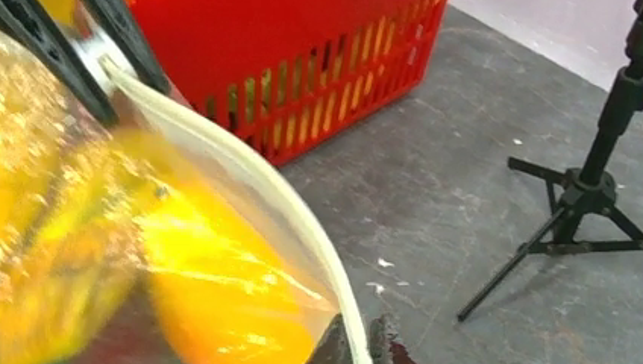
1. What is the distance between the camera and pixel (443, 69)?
From the lens, pixel (443, 69) is about 26.8 inches away.
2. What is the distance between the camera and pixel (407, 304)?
From the lens, pixel (407, 304) is about 17.3 inches away.
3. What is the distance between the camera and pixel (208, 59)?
From the lens, pixel (208, 59) is about 15.8 inches away.
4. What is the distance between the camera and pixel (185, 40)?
From the lens, pixel (185, 40) is about 15.0 inches away.
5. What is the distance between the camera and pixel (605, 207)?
From the lens, pixel (605, 207) is about 17.1 inches away.
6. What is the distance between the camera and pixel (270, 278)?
From the lens, pixel (270, 278) is about 6.4 inches away.
